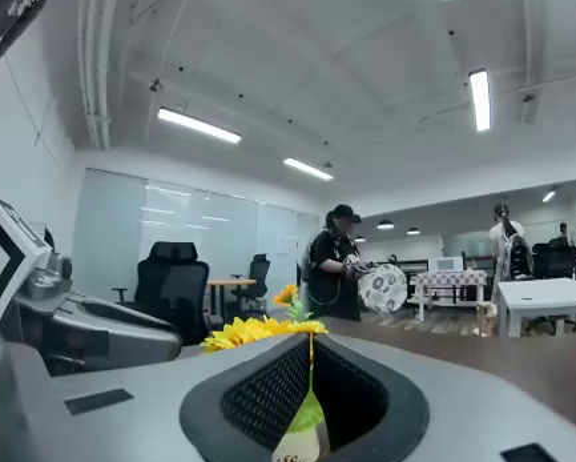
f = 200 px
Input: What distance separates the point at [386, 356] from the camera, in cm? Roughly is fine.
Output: It's roughly 7 centimeters from the lens.
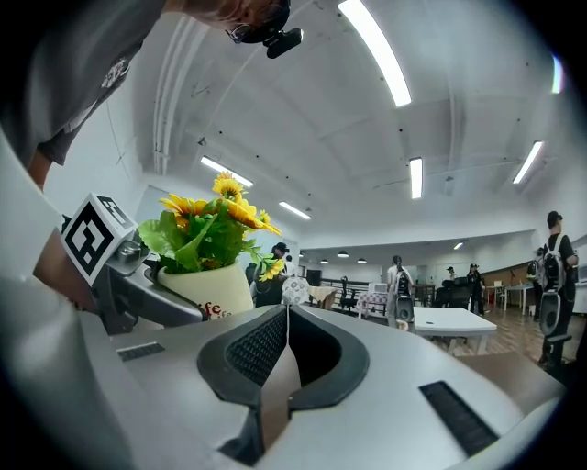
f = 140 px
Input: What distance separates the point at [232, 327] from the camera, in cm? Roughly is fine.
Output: It's roughly 7 centimeters from the lens.
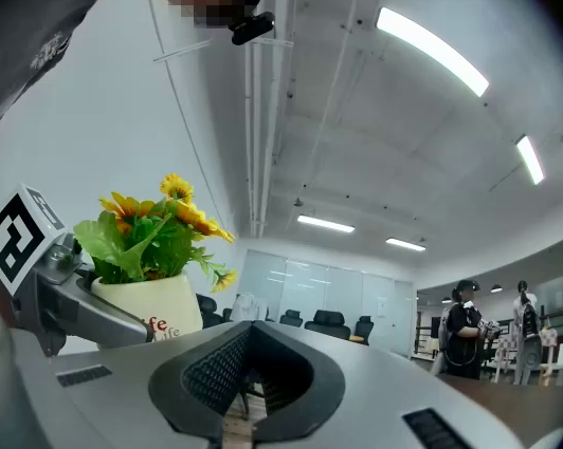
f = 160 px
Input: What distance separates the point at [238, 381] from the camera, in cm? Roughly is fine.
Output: It's roughly 7 centimeters from the lens.
